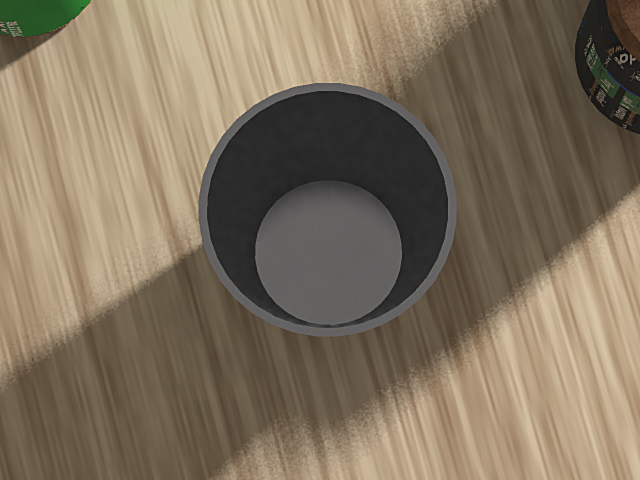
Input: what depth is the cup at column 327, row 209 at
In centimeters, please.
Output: Its depth is about 86.8 cm.
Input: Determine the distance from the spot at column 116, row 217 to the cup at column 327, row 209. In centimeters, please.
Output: About 8.3 cm apart.
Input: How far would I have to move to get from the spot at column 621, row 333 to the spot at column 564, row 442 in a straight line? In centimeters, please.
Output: Estimated: 4.8 cm.
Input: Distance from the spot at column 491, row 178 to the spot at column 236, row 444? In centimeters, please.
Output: I get 14.4 cm.
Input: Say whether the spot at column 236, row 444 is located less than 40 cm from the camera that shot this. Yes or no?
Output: no
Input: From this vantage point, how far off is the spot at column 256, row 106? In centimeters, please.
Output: Around 78.2 cm.
